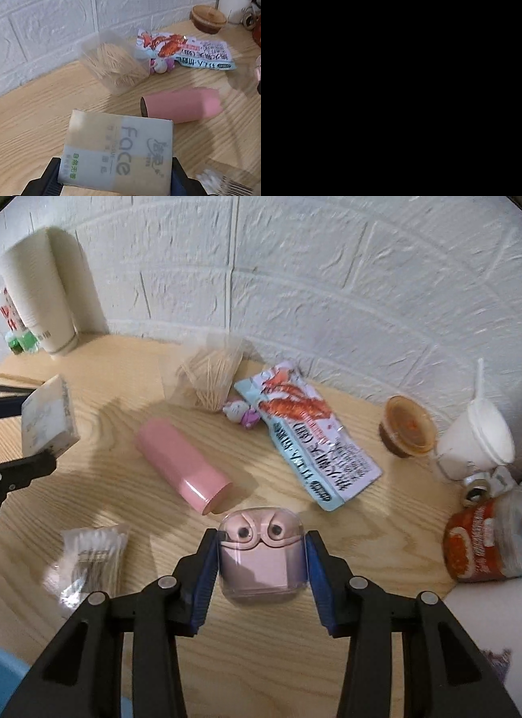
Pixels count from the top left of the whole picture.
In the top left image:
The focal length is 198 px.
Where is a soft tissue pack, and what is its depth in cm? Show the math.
Location: (118, 149)
Opposite edges: (64, 148), (172, 159)
Apparent size = sqrt((172 - 64)^2 + (159 - 148)^2) = 109 px
Real size ≈ 5.9 cm
Depth = focal length * real size / apparent size = 198 * 5.9 / 109 = 10.7 cm
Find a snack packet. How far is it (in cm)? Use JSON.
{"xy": [186, 50], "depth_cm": 27.6}
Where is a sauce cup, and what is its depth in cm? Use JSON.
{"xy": [208, 19], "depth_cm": 29.9}
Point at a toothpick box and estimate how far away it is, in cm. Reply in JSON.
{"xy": [115, 63], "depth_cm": 25.8}
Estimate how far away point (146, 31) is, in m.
0.303
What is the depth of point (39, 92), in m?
0.246
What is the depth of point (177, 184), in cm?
8.8
